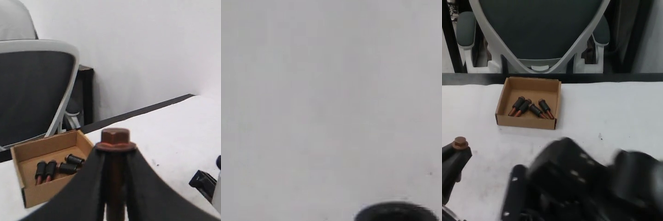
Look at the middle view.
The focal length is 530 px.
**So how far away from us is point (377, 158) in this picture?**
approx. 6.9 inches

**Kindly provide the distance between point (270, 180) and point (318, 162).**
approx. 0.6 inches

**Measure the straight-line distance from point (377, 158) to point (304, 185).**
approx. 1.0 inches

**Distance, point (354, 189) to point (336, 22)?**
approx. 2.3 inches

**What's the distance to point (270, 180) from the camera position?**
approx. 6.8 inches

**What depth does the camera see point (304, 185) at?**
approx. 6.8 inches

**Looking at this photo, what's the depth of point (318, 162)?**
approx. 6.9 inches

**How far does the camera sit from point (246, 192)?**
approx. 6.7 inches

